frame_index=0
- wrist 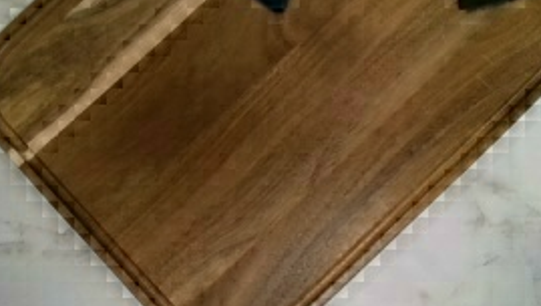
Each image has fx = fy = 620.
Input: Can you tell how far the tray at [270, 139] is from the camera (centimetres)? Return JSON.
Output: {"estimate_cm": 46.0}
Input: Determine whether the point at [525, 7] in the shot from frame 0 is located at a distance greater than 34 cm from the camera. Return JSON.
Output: {"estimate": true}
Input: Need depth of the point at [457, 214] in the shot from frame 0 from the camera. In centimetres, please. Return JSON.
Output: {"estimate_cm": 46.4}
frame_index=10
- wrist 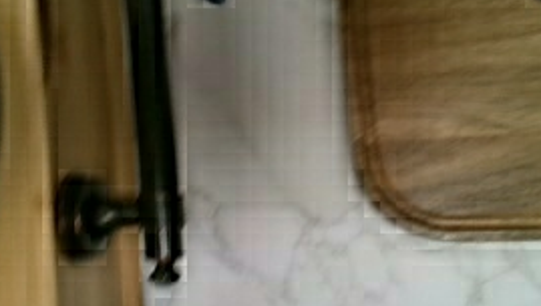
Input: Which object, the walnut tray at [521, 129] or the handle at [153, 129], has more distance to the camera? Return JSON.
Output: {"estimate": "walnut tray"}
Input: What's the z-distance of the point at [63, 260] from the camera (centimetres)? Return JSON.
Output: {"estimate_cm": 30.7}
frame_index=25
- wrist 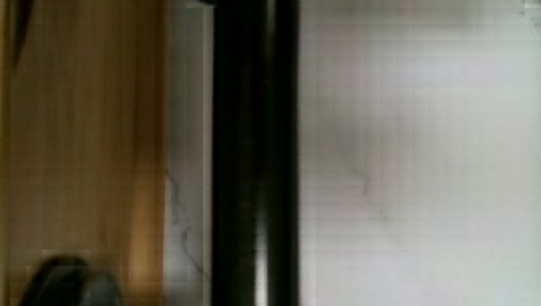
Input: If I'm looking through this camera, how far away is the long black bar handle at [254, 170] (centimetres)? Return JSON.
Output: {"estimate_cm": 14.0}
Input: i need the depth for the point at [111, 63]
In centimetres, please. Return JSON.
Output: {"estimate_cm": 18.2}
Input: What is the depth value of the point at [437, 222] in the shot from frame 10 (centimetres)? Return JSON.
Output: {"estimate_cm": 38.6}
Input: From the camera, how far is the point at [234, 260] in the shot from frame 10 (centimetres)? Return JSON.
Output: {"estimate_cm": 41.3}
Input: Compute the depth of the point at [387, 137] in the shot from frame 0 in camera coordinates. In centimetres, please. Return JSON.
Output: {"estimate_cm": 46.1}
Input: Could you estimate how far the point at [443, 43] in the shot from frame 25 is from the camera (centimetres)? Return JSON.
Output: {"estimate_cm": 23.4}
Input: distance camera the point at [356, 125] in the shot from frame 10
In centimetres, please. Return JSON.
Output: {"estimate_cm": 39.4}
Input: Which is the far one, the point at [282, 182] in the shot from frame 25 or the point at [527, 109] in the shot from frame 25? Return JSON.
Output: {"estimate": "point at [527, 109] in the shot from frame 25"}
